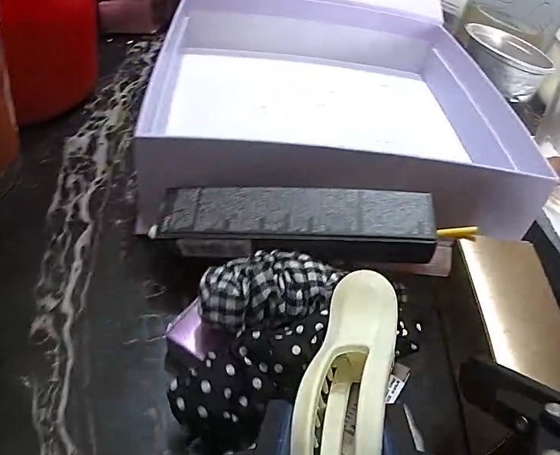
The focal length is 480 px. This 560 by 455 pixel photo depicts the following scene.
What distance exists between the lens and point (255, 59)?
38.0cm

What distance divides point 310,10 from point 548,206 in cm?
24.4

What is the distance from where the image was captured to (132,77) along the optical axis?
348mm

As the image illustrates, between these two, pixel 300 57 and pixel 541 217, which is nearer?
pixel 541 217

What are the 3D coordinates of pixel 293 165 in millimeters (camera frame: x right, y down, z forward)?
(6, -28, 213)

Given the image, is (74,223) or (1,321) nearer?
(1,321)

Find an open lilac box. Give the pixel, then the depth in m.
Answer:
[332,110], 0.339 m

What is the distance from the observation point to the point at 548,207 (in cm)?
30.3

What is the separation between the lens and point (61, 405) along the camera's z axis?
0.166 m

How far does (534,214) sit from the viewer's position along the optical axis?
24.6 centimetres

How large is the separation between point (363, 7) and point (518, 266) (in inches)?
10.60

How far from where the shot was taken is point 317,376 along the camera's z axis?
10.9 centimetres

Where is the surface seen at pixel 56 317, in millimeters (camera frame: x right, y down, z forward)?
(-101, 37, 195)

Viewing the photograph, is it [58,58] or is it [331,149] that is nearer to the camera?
[331,149]

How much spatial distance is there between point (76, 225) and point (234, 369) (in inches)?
5.16

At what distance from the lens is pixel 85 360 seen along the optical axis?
182 mm

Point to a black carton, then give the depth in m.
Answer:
(294, 222), 0.195 m

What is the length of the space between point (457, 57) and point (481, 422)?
29.0 cm

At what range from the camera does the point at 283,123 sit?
31.7 cm

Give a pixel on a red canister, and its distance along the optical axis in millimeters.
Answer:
(39, 1), 235 millimeters
